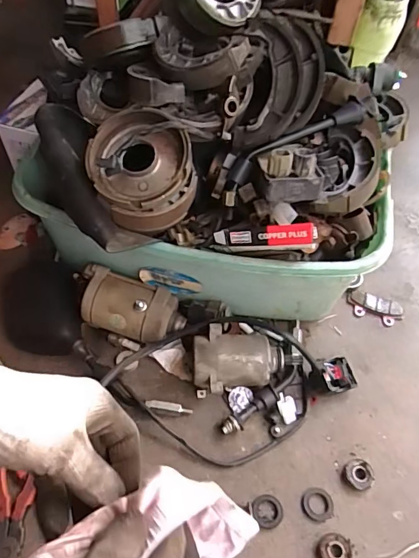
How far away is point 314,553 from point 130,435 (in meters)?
0.253

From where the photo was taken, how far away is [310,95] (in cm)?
44.3

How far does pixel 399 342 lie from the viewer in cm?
57.6

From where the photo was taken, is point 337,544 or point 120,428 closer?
point 120,428

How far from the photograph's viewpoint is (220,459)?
0.472 metres

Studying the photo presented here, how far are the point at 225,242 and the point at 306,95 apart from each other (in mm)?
170

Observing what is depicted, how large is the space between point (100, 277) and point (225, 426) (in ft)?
0.757

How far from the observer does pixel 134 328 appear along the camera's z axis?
0.503 meters

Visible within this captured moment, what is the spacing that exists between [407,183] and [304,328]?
0.362 m

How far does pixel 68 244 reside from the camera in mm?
547

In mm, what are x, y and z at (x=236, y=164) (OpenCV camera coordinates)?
(27, -114, 430)

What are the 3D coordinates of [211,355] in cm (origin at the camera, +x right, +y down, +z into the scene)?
(0.2, 8.6, 48.1)

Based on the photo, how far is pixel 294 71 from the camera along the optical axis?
1.369 ft

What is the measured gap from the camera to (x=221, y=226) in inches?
17.68

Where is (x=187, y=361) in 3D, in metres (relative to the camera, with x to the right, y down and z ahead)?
(-0.027, 0.101, 0.524)

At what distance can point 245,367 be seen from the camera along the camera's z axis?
48.4 cm

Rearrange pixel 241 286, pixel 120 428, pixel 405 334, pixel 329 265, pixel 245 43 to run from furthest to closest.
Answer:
1. pixel 405 334
2. pixel 241 286
3. pixel 329 265
4. pixel 245 43
5. pixel 120 428

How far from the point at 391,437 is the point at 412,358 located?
0.375 feet

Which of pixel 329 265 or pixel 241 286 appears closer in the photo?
pixel 329 265

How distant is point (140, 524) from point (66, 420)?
0.261 feet

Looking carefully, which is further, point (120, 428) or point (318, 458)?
point (318, 458)

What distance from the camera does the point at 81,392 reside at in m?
0.302

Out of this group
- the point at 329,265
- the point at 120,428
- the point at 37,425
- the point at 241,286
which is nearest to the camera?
the point at 37,425
